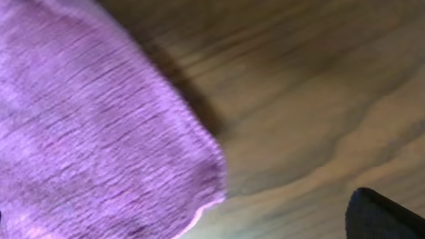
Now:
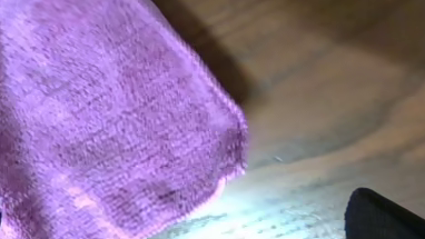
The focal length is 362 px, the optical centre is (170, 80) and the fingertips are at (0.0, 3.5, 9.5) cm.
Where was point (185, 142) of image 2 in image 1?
[156, 177]
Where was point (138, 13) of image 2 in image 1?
[118, 51]
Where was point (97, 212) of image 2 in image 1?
out of view
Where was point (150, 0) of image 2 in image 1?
[133, 39]
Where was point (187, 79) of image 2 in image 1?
[162, 115]
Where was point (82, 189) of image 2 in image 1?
[46, 229]
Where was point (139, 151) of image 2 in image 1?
[110, 187]
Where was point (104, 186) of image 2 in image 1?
[70, 224]
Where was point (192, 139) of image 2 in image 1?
[163, 174]
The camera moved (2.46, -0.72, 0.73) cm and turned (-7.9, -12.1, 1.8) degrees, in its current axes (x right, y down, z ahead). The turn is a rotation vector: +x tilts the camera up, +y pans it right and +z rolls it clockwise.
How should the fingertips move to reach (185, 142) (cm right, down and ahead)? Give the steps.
In image 1: (156, 177)
Lens distortion: small
Corrected for the turn = (156, 177) rotated by (7.9, 12.1, -1.8) degrees = (235, 125)
Disparity in x = 235 - 185 = 50 px
Pixels from centre = 235 - 170 = 65 px
Depth = (focal length * move right - pixels from centre * move ahead) / disparity = (362 * 2.46 - 65 * 0.73) / 50 = (890.52 - 47.45) / 50 = 843.07 / 50 = 16.9 cm
Right of the camera = (x - centre x) * depth / focal length = (185 - 170) * 16.9 / 362 = 0.7 cm
Down from the camera = (y - centre y) * depth / focal length = (142 - 80) * 16.9 / 362 = 2.9 cm
Offset = (right, down, depth) - fingertips = (0.7, 2.9, 16.9) - (0.0, 3.5, 9.5) = (0.7, -0.6, 7.4) cm
Between the fingers? no
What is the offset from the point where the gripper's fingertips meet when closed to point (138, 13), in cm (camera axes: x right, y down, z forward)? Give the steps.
In image 1: (118, 51)
Lens distortion: small
Corrected for the turn = (118, 51) rotated by (7.9, 12.1, -1.8) degrees = (193, 1)
Disparity in x = 193 - 138 = 55 px
Pixels from centre = 193 - 170 = 23 px
Depth = (focal length * move right - pixels from centre * move ahead) / disparity = (362 * 2.46 - 23 * 0.73) / 55 = (890.52 - 16.79) / 55 = 873.73 / 55 = 15.9 cm
Right of the camera = (x - centre x) * depth / focal length = (138 - 170) * 15.9 / 362 = -1.4 cm
Down from the camera = (y - centre y) * depth / focal length = (13 - 80) * 15.9 / 362 = -2.9 cm
Offset = (right, down, depth) - fingertips = (-1.4, -2.9, 15.9) - (0.0, 3.5, 9.5) = (-1.4, -6.4, 6.4) cm
Between the fingers? no
